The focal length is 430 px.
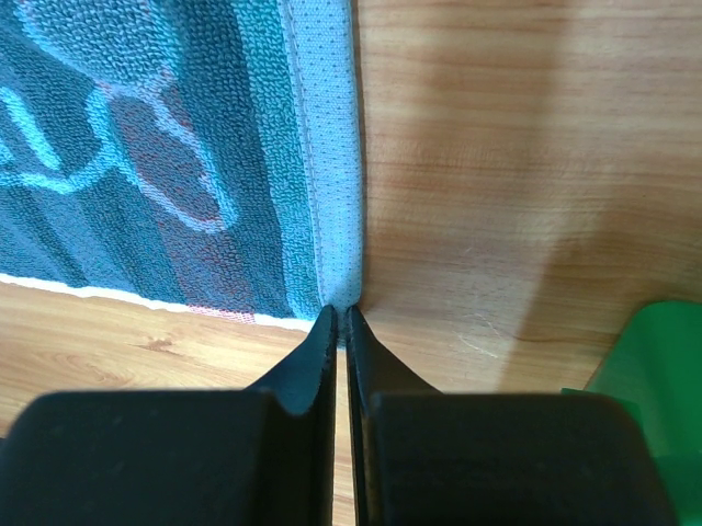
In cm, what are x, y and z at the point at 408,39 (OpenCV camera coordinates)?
(1.3, -4.7, 8.9)

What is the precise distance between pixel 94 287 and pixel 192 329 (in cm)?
4.4

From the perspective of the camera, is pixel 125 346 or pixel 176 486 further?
pixel 125 346

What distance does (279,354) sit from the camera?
0.590 ft

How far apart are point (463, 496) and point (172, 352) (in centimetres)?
19.7

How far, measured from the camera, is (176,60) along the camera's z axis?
10.2 centimetres

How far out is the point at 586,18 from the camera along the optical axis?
0.258 ft

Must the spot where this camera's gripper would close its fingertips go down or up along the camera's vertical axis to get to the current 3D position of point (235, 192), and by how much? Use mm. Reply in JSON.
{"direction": "up", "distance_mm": 41}

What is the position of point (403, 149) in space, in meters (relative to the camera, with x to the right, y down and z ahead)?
(0.014, -0.028, 0.105)

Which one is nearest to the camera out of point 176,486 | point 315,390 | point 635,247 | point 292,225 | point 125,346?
point 176,486

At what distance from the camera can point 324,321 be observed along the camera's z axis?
5.10 inches

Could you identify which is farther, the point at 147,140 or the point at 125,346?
the point at 125,346

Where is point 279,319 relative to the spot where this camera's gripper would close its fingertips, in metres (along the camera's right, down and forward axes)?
(-0.025, 0.002, 0.013)

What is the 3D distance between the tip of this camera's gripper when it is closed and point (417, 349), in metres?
0.030

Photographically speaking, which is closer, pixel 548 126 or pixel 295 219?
pixel 548 126

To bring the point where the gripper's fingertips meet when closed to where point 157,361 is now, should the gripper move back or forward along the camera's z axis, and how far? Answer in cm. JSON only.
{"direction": "forward", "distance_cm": 6.3}

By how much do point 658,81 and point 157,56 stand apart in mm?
110

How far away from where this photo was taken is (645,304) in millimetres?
116

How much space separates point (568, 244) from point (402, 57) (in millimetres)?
64

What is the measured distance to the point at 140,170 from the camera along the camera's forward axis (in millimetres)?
128

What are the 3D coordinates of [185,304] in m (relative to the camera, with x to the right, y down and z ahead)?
(-0.064, 0.017, 0.170)

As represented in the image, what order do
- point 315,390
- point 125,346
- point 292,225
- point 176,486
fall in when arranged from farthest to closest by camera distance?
point 125,346 → point 292,225 → point 315,390 → point 176,486

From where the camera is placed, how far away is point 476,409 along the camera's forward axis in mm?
33

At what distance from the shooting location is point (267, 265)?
0.143m

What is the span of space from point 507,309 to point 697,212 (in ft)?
0.175

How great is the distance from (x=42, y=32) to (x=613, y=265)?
159mm

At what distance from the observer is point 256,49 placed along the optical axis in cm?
9.6
